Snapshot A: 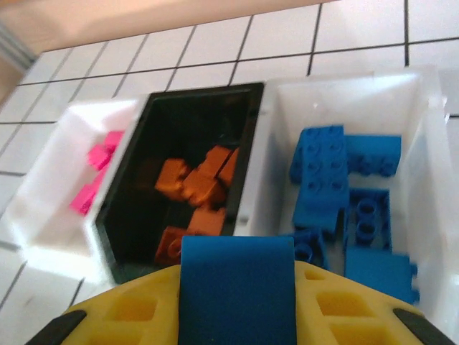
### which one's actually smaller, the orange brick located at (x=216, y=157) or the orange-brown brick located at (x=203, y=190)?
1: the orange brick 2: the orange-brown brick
1: the orange brick

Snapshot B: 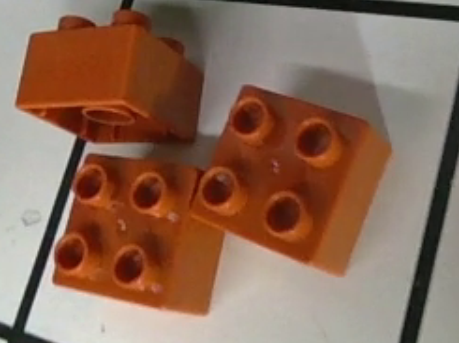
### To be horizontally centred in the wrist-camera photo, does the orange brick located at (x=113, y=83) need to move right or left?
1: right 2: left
1: right

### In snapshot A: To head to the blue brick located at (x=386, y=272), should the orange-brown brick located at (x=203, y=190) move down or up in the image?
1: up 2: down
2: down

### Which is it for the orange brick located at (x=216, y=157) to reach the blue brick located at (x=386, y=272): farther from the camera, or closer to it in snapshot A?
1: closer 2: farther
1: closer

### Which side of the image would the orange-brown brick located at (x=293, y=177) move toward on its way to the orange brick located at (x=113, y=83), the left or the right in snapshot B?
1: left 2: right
1: left

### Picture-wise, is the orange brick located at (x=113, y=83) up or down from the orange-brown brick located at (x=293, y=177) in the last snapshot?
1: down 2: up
2: up

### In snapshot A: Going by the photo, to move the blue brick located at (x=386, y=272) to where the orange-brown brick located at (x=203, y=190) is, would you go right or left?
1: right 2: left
2: left

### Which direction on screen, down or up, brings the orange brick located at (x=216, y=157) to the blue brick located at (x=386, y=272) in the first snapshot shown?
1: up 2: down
2: down

